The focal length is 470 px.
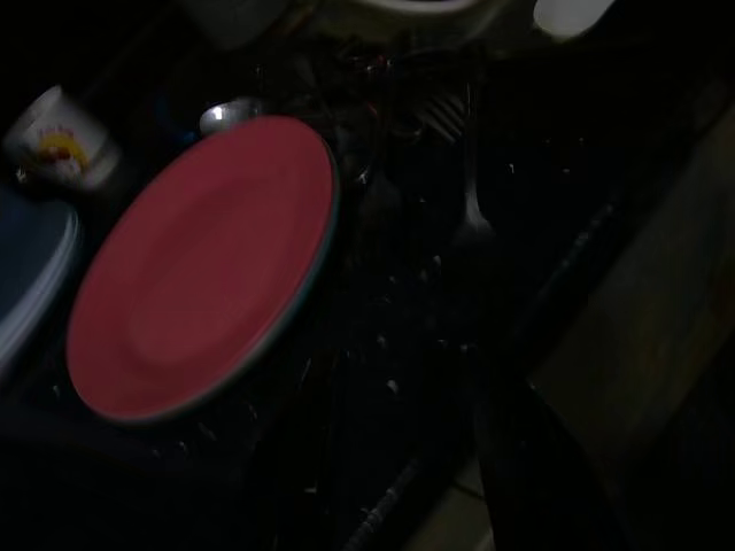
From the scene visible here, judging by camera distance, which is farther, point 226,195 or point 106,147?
point 106,147

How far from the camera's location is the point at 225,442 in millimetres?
227

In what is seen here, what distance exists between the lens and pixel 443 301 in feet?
0.706

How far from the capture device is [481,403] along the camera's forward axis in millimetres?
87

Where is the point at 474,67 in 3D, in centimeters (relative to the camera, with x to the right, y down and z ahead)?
(6.5, -12.8, 28.9)

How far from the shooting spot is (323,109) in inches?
13.49

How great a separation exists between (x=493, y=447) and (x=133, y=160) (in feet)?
1.706

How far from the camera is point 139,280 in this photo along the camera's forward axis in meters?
0.332

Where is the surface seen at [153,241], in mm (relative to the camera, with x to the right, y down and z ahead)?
(-162, -25, 351)

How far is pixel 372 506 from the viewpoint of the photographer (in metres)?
0.181

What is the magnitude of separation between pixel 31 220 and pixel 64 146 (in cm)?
9.0

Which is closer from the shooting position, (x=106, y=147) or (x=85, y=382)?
(x=85, y=382)

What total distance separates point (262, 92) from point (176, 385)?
0.962ft

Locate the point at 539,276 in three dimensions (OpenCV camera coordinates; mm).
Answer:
(72, 1, 200)

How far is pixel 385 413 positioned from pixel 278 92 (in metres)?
0.320

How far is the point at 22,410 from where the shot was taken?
34.0cm

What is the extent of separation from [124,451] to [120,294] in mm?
117

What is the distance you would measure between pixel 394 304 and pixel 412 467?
7.5cm

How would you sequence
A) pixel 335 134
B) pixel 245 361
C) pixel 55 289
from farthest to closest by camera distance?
pixel 55 289 > pixel 335 134 > pixel 245 361

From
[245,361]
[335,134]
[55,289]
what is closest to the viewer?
[245,361]

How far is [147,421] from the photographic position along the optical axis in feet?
0.794

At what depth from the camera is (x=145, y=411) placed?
0.794ft

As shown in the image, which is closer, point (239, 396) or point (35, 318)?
point (239, 396)
